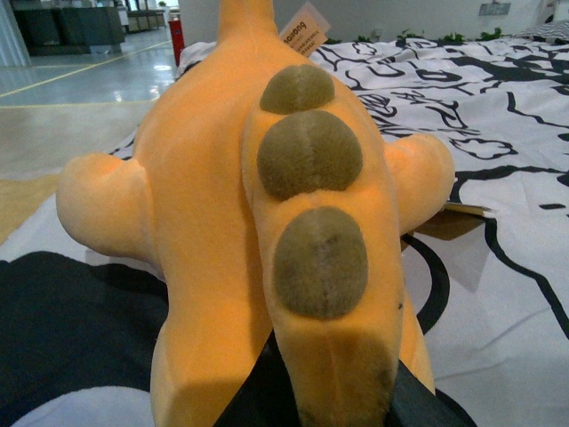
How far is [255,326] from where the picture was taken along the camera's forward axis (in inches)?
4.02

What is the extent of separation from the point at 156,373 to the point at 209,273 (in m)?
0.04

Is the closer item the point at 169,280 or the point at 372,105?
the point at 169,280

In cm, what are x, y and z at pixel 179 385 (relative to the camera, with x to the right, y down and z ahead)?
(-3.2, 5.1, 10.7)

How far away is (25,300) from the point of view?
0.614 feet

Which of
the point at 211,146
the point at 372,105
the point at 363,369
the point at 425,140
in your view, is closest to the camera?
the point at 363,369

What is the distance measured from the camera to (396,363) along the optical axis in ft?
0.21

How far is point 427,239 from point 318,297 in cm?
17.8

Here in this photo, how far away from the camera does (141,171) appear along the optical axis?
0.412ft

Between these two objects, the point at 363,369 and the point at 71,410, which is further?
the point at 71,410

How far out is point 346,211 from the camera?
2.69 inches

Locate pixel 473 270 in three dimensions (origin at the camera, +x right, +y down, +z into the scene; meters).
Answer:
(0.104, 0.029, 0.194)

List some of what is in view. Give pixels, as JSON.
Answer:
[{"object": "paper tag", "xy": [303, 29]}]

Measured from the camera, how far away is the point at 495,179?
28.1cm

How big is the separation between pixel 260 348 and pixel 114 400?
88mm

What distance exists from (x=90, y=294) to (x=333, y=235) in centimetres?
17.4

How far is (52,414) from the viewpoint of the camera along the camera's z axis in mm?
143

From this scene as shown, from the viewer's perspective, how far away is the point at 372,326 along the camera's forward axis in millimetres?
62
